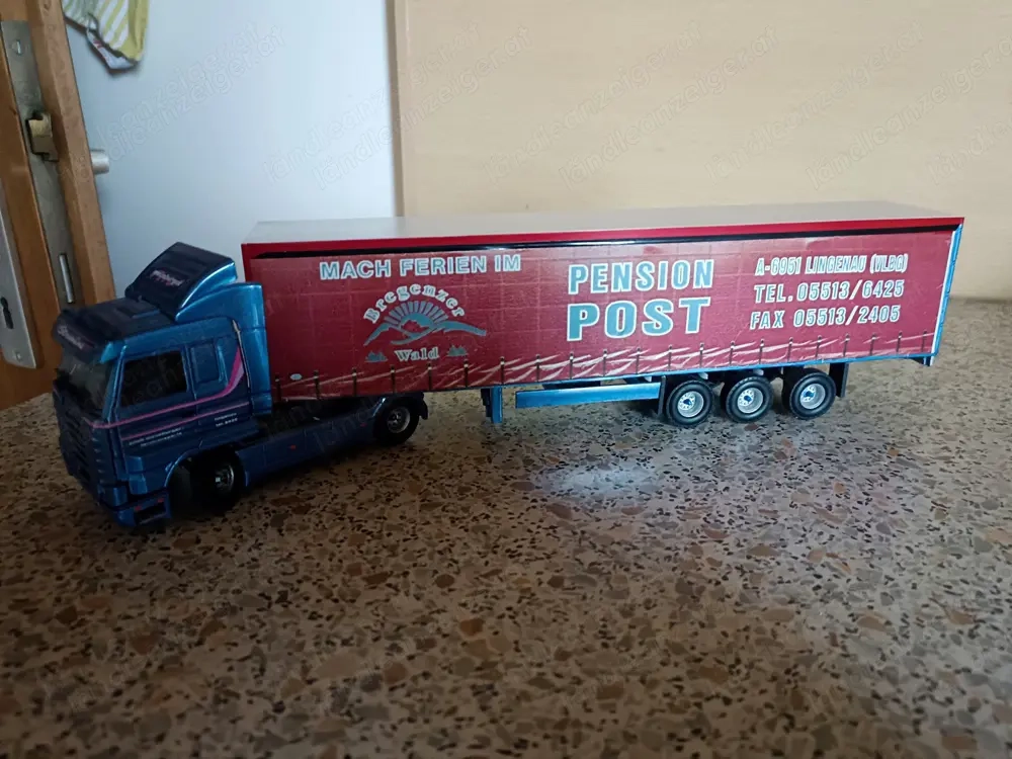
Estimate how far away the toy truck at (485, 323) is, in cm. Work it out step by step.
Opposite edges: (54, 400), (959, 252)
True size: about 37.6 cm
Apparent size = sqrt((959 - 54)^2 + (400 - 252)^2) = 917 px
Focal length: about 730 px
Distance from the camera = focal length * true size / apparent size = 730 * 37.6 / 917 = 29.9 cm
